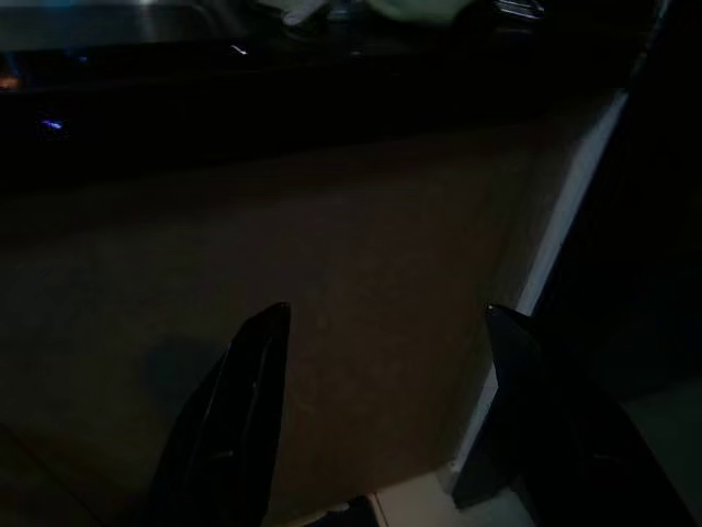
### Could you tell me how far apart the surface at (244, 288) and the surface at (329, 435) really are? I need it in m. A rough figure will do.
Best guess: 0.31 meters.

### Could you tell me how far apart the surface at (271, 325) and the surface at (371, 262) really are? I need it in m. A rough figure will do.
Best guess: 0.33 meters.

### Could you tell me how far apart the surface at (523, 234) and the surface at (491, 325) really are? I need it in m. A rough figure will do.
Best guess: 0.40 meters.

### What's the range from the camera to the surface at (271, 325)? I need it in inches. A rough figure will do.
I'd estimate 4 inches.

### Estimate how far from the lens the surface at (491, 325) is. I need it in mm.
Roughly 111 millimeters.

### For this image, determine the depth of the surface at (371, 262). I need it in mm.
I'd say 423 millimeters.

